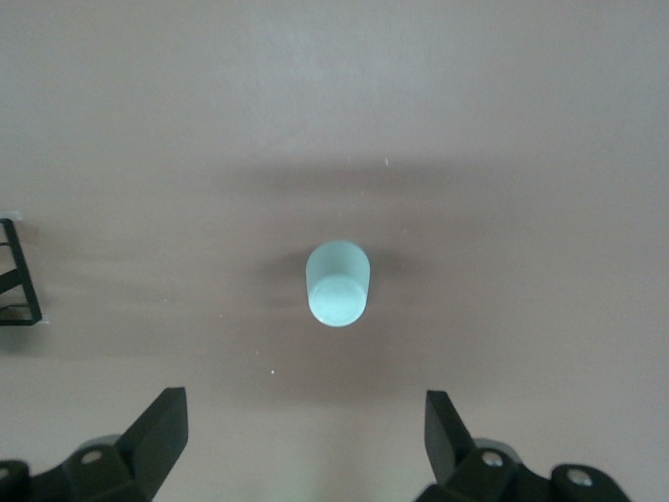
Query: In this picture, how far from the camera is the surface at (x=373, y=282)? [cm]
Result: 48.1 centimeters
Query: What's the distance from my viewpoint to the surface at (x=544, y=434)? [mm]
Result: 557 millimeters
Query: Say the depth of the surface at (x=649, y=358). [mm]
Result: 513 millimeters
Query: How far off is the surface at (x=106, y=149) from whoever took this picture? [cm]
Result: 43.1 centimeters
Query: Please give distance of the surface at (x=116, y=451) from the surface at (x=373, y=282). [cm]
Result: 38.3 centimeters
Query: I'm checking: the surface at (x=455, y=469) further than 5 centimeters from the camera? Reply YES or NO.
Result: YES
